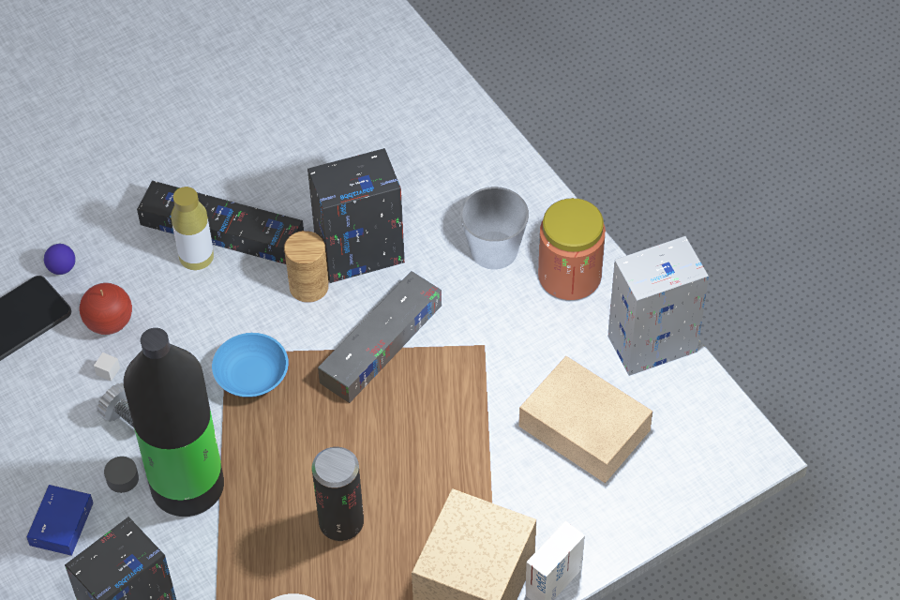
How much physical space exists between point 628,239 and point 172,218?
1.36 m

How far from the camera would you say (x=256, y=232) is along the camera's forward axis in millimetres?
2683

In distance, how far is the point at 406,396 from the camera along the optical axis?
8.463 feet

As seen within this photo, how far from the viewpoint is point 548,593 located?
7.850 feet

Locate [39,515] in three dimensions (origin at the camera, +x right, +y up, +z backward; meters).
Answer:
(-0.479, -0.251, -2.467)

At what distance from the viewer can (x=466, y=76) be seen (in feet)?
9.43

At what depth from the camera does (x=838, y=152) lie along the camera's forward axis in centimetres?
392.3

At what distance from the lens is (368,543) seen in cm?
246.5

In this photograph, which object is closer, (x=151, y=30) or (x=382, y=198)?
(x=382, y=198)

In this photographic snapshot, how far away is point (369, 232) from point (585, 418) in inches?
14.23

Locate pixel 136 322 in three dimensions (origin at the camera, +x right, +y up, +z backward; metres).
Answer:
(-0.393, -0.029, -2.648)

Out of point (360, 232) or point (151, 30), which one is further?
point (151, 30)

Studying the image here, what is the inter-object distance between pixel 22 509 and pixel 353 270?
0.51 m

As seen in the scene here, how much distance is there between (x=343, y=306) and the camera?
2.66 m

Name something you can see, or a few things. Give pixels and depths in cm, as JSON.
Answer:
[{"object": "bottle", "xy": [173, 426], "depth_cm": 232.2}, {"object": "box", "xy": [380, 337], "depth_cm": 258.5}]

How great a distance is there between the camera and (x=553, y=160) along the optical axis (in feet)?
12.86

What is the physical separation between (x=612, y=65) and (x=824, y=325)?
0.70 meters

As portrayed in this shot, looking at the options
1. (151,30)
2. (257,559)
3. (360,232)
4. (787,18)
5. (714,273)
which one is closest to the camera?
(257,559)
